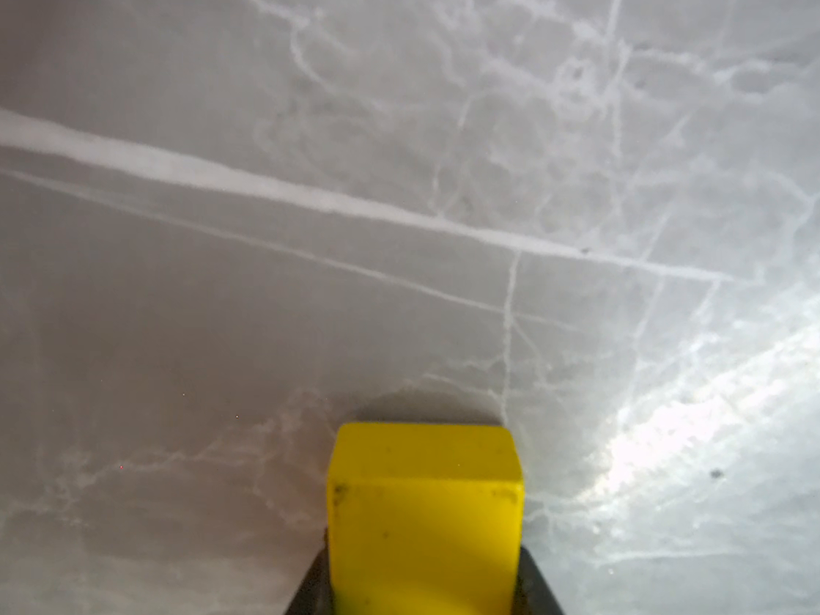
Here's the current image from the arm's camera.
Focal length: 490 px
required vertical TCP shift to the yellow block @ (422, 510), wrist frame - Up by 2.4 centimetres.
